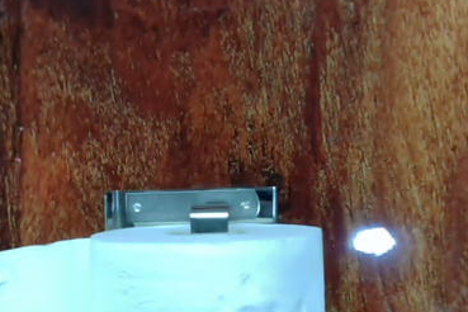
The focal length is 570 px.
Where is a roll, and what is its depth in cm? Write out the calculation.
Position in the image: (197, 292)
Endpoints: (92, 291), (324, 285)
Span in pixels = sqrt((324 - 92)^2 + (291 - 285)^2) = 232 px
True span ≈ 10.3 cm
Distance = focal length * true span / span in pixels = 570 * 10.3 / 232 = 25.3 cm
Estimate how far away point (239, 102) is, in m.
0.35
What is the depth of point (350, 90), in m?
0.35
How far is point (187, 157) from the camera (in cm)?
34.9
